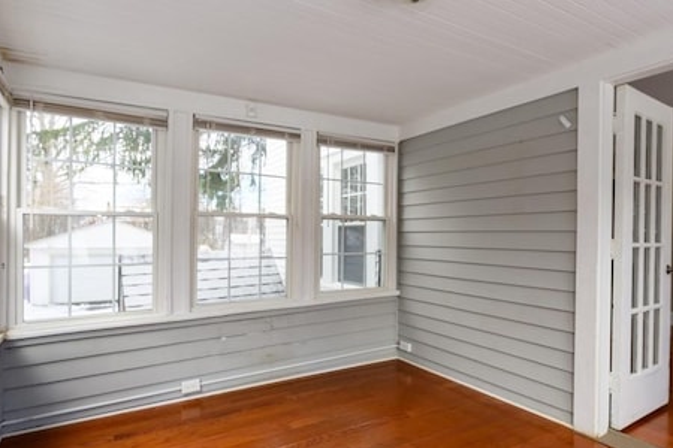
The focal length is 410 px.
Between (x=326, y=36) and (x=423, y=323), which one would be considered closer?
(x=326, y=36)

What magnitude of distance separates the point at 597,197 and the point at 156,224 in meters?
2.94

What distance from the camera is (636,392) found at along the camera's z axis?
2700mm

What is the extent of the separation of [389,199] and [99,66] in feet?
8.72

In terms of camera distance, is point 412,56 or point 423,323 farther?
point 423,323

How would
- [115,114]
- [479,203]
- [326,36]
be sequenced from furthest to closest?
[479,203], [115,114], [326,36]

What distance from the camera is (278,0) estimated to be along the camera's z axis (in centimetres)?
198

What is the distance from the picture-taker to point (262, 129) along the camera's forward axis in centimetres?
339

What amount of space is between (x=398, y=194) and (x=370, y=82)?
1.41 m

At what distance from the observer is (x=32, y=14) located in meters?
2.04

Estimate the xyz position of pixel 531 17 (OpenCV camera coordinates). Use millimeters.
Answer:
(988, -1046, 2186)

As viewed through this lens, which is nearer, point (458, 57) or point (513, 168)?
point (458, 57)

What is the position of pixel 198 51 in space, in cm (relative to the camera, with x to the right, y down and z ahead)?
(-82, -102, 247)

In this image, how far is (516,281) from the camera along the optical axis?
306 centimetres

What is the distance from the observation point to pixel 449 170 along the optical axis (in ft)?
11.9

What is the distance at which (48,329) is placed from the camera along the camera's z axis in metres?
2.53

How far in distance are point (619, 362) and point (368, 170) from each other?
2535 millimetres

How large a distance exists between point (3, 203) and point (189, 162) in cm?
116

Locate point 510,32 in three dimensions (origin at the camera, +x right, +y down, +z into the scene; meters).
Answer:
(0.94, -1.04, 2.33)

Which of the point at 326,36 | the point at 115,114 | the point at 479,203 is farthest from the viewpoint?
the point at 479,203

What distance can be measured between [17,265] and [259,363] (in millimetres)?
1832

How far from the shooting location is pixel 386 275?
413 centimetres

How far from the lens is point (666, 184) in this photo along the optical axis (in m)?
2.93
